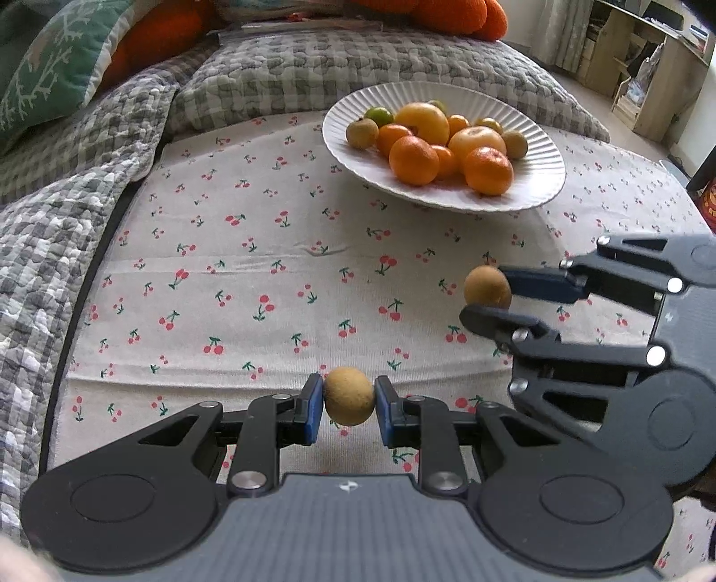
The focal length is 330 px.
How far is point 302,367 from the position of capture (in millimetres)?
191

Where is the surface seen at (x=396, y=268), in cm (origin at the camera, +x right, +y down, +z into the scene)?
(3.3, -2.5, 22.5)

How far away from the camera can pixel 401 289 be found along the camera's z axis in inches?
8.53

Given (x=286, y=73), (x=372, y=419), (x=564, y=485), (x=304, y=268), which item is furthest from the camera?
(x=286, y=73)

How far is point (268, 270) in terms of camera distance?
0.227 meters

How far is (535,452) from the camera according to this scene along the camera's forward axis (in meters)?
0.062

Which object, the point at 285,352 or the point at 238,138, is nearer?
the point at 285,352

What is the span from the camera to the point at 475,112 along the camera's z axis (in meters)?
0.286

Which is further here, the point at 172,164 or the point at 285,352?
the point at 172,164

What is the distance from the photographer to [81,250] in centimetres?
20.9

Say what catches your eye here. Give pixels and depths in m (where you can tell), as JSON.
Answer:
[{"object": "small tan round fruit", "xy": [349, 396], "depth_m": 0.140}, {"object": "white ribbed plate", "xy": [537, 188], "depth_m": 0.217}, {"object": "cherry-print cloth", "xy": [269, 269], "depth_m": 0.228}, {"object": "grey checked quilt", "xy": [54, 215]}]

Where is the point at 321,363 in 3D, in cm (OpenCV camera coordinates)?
(-1.5, 3.4, 19.2)

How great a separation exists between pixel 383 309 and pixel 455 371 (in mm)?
59

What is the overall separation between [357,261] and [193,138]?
0.261m

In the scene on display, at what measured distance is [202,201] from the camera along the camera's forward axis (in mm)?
270

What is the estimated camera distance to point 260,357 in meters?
0.195

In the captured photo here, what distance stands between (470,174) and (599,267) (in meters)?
0.124

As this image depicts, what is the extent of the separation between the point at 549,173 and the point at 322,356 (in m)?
0.231
